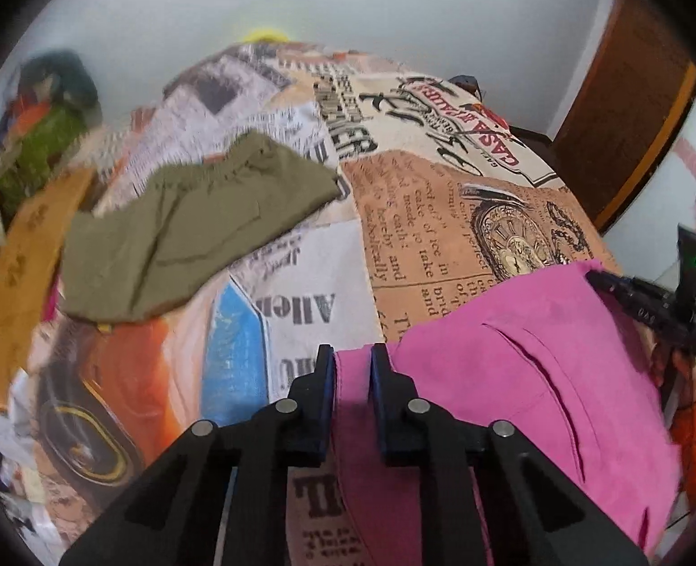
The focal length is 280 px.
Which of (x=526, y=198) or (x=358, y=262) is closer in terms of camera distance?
(x=358, y=262)

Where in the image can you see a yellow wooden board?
(23, 273)

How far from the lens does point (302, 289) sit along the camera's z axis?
15.6 cm

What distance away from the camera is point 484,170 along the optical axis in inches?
12.15

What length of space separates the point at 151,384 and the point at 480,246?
0.903 ft

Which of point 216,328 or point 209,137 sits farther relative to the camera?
point 209,137

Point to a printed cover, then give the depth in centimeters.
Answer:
[424,228], 19.5 centimeters

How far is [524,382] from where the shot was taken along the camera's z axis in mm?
103

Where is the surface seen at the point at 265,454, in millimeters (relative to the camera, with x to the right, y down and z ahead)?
(-21, 43, 57)

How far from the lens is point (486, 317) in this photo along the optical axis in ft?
0.468

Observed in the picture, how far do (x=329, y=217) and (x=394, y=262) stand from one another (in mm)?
57

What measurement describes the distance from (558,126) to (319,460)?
2.563 m

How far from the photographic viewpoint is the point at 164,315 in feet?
0.705

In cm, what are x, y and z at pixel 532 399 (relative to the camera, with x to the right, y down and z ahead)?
(8.3, 5.3, 9.7)

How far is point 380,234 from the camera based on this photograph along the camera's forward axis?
18.6 centimetres

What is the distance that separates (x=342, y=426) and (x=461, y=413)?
51 mm

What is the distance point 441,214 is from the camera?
0.677 feet

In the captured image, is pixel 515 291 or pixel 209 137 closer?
pixel 515 291

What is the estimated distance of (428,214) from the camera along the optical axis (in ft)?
0.665
